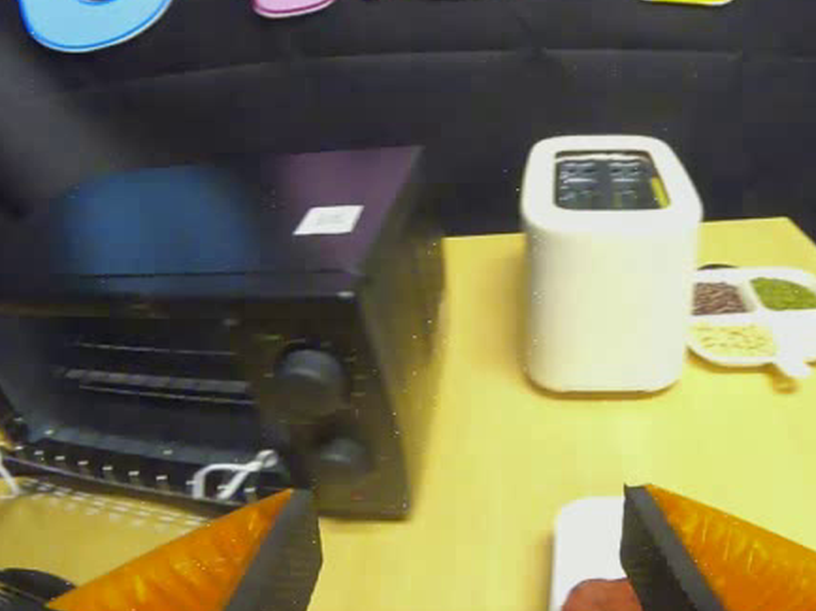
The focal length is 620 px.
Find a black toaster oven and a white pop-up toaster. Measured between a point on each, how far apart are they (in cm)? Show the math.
Black toaster oven: pixel (193, 391), depth ≈ 41.0 cm
White pop-up toaster: pixel (613, 202), depth ≈ 42.5 cm
Gap across the image ≈ 34.0 cm
Depth gap = 42.5 - 41.0 = 1.5 cm
Distance = sqrt(gap across the image^2 + depth gap^2) = sqrt(34.0^2 + 1.5^2) = 34.0 cm
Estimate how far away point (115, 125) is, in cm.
80.5
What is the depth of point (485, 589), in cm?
29.0
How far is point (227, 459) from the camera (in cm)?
35.6
